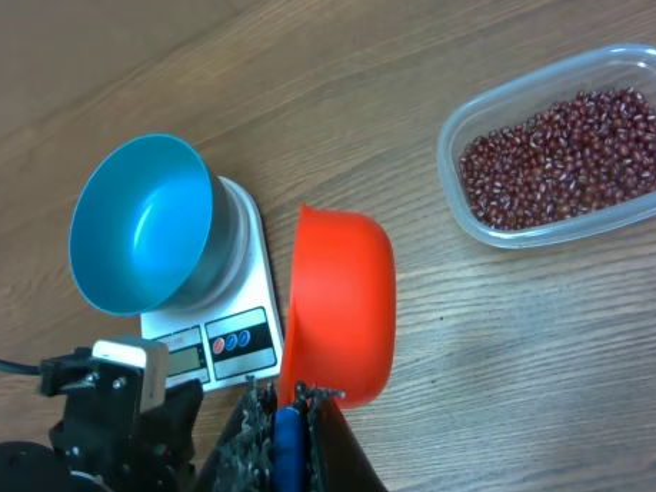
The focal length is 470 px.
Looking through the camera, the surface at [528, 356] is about 36cm away.
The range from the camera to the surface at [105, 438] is 27cm.
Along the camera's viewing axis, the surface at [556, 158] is 34cm out.
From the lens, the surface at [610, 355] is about 34cm away.
